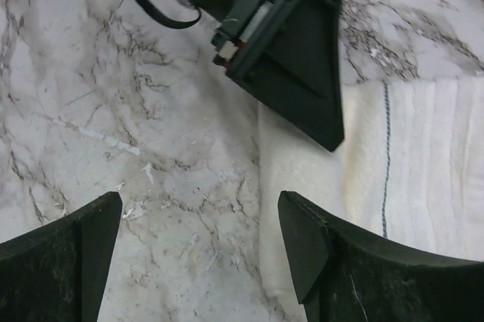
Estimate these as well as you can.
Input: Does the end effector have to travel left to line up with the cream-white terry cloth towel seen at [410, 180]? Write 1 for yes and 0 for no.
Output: 0
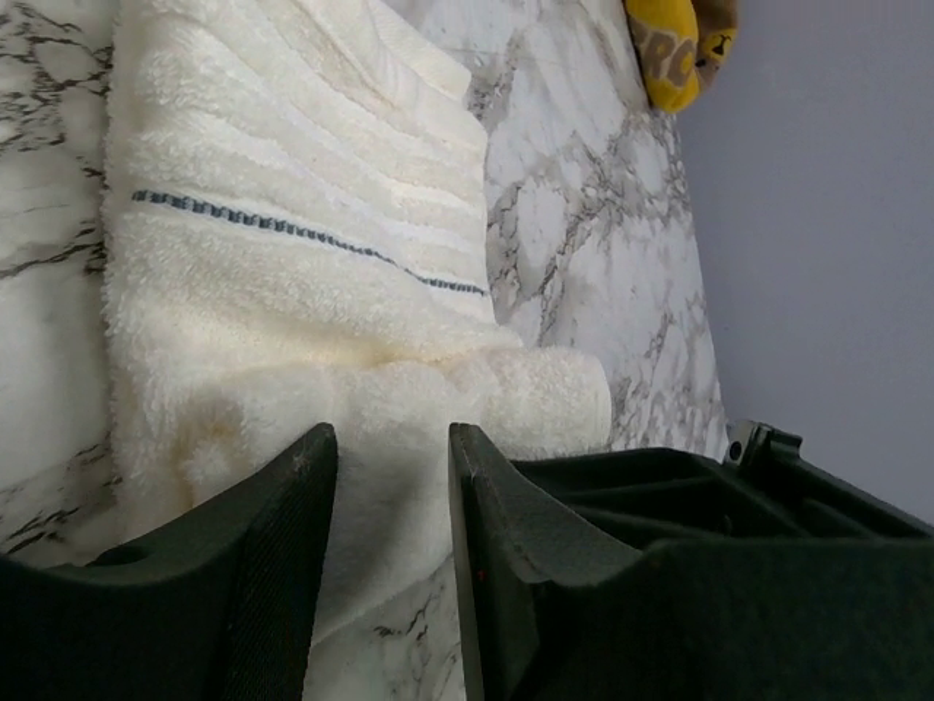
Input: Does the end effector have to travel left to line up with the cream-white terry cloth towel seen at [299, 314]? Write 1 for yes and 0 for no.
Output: 1
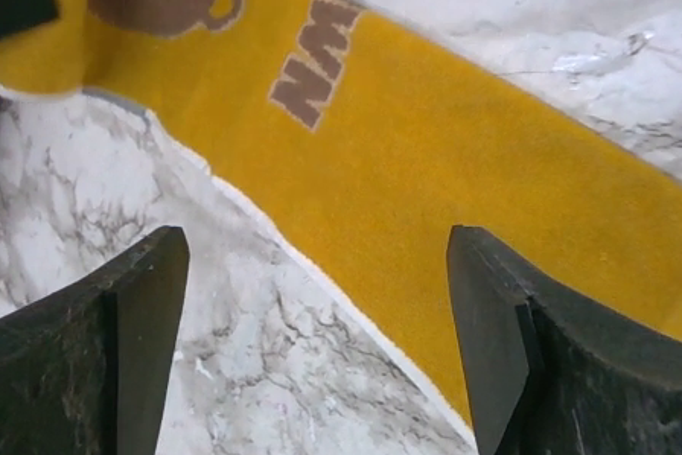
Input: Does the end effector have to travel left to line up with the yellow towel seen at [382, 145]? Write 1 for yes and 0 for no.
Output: 0
